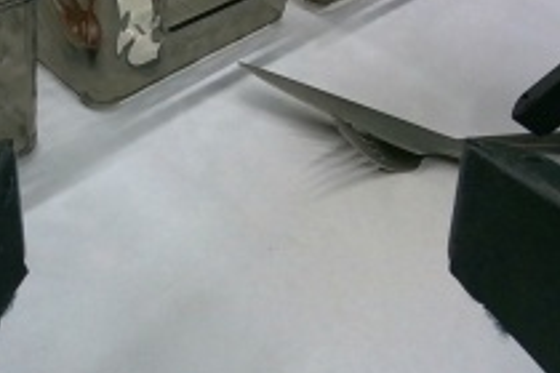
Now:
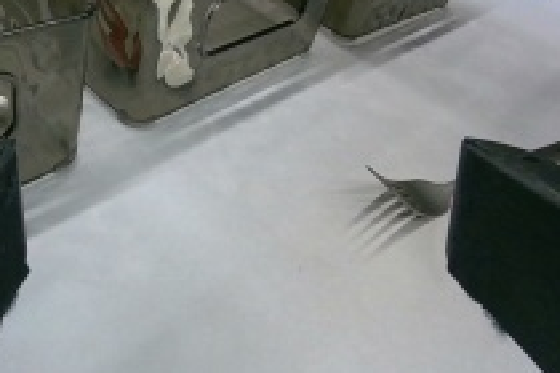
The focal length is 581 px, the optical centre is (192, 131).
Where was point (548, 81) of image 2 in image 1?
[527, 38]
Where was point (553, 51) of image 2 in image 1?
[533, 7]
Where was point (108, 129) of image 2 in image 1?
[70, 113]
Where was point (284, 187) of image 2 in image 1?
[254, 164]
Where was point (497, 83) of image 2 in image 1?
[475, 44]
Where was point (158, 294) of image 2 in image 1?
[123, 283]
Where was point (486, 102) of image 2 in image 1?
[464, 64]
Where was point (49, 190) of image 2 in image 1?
hidden
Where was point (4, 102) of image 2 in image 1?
out of view
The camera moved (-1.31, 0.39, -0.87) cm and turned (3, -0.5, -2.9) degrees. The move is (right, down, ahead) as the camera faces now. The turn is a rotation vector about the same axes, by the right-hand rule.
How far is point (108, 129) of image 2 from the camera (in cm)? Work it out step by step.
In image 1: (70, 113)
Lens distortion: small
Corrected for the turn = (70, 113) rotated by (-3, 0.5, 2.9) degrees = (76, 137)
Shift in x = 76 - 108 = -32 px
Pixels from centre = 76 - 192 = -116 px
Depth = (focal length * move right - pixels from centre * move ahead) / shift = (581 * (-1.31) - (-116) * (-0.87)) / (-32) = (-761.11 - 100.92) / (-32) = -862.03 / (-32) = 26.9 cm
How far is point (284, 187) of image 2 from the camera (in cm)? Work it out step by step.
In image 1: (254, 164)
Lens distortion: small
Corrected for the turn = (254, 164) rotated by (-3, 0.5, 2.9) degrees = (257, 198)
Shift in x = 257 - 284 = -27 px
Pixels from centre = 257 - 192 = 65 px
Depth = (focal length * move right - pixels from centre * move ahead) / shift = (581 * (-1.31) - 65 * (-0.87)) / (-27) = (-761.11 - (-56.55)) / (-27) = -704.56 / (-27) = 26.1 cm
